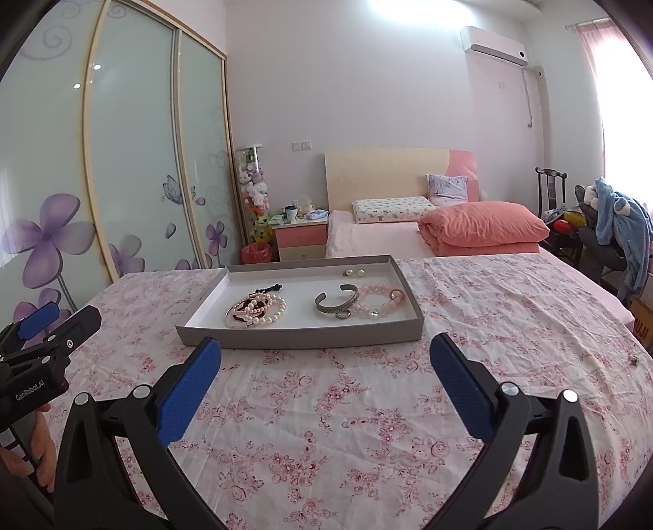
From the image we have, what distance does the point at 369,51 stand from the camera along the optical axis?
5.616ft

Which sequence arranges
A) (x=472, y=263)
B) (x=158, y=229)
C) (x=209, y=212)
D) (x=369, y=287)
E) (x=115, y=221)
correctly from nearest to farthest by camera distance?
(x=369, y=287) → (x=472, y=263) → (x=115, y=221) → (x=158, y=229) → (x=209, y=212)

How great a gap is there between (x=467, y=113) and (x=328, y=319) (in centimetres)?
260.1

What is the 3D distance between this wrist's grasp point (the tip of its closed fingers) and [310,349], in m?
0.179

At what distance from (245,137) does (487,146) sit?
2424mm

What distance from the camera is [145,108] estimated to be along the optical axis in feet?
3.162

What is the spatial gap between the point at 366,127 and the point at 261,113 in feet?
3.255

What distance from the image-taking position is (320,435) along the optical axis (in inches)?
7.25

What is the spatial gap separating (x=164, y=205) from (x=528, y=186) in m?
3.430

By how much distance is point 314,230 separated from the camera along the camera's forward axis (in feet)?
6.730

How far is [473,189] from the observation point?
2.041 m

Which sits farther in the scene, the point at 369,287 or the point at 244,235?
the point at 244,235

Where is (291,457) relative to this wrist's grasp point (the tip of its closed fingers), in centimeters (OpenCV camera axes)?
(-3.0, 12.5, 3.5)

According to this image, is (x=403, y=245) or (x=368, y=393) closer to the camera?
(x=368, y=393)

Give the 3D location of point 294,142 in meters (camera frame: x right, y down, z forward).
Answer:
(-0.285, -1.121, 2.118)

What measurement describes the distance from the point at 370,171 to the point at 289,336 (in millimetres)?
2093

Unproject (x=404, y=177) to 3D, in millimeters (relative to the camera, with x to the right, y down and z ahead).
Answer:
(707, -784, 2108)

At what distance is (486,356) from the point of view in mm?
236

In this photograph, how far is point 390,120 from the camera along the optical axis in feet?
6.522

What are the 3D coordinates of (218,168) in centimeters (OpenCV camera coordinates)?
(-92.4, -82.8, 193.0)

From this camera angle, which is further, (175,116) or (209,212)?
(209,212)

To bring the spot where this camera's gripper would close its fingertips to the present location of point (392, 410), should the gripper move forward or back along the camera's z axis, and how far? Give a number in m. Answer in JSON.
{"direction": "forward", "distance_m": 0.072}

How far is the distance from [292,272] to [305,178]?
1.952m

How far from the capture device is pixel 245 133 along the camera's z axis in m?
2.085

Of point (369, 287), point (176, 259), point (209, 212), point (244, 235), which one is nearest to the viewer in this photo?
point (369, 287)

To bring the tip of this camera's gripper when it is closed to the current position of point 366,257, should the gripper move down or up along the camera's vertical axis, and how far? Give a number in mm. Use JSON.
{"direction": "up", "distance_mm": 49}

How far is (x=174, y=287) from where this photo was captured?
490 millimetres
